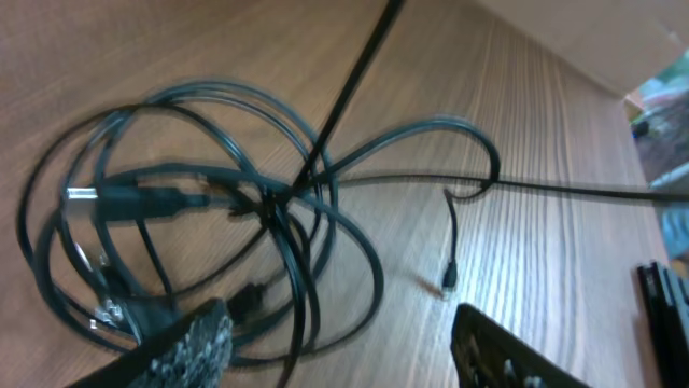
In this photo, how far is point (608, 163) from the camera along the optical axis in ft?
1.543

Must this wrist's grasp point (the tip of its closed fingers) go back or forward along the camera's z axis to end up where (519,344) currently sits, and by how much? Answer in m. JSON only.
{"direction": "back", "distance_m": 0.026}

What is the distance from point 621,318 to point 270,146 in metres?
0.350

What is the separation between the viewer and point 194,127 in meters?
0.248

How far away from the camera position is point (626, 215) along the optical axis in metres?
0.417

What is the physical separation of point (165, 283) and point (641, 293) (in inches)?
17.01

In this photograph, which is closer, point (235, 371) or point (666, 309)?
point (235, 371)

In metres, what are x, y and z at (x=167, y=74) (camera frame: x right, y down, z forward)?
(-0.135, -0.092, 0.264)

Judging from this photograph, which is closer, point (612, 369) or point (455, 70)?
point (612, 369)

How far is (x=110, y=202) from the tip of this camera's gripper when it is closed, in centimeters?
7.4

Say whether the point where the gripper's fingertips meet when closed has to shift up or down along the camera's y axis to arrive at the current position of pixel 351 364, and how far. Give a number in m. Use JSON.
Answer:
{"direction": "down", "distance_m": 0.067}

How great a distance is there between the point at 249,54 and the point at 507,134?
0.977ft

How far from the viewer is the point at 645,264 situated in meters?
0.375

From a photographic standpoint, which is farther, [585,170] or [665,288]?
[585,170]

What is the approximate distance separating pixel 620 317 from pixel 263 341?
32.6cm

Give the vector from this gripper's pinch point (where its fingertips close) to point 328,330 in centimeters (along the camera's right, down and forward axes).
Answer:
(-0.9, 4.8, 11.6)

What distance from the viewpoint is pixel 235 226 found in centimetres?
22.2

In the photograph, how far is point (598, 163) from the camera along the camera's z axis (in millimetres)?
458

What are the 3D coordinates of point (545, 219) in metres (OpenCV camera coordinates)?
(0.202, 0.024, 0.350)

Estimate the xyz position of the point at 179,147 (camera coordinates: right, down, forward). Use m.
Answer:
(-0.113, -0.033, 0.236)

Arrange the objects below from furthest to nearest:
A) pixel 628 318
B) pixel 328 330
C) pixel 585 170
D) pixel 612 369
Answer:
pixel 585 170 → pixel 628 318 → pixel 612 369 → pixel 328 330

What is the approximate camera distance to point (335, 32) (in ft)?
1.243

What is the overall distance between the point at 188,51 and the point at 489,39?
44.1 centimetres

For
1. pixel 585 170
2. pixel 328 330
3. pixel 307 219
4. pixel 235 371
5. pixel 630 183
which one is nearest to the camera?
pixel 235 371

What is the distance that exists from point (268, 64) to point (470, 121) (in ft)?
0.744

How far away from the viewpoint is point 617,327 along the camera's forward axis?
31.0cm

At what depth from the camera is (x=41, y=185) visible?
19.2 centimetres
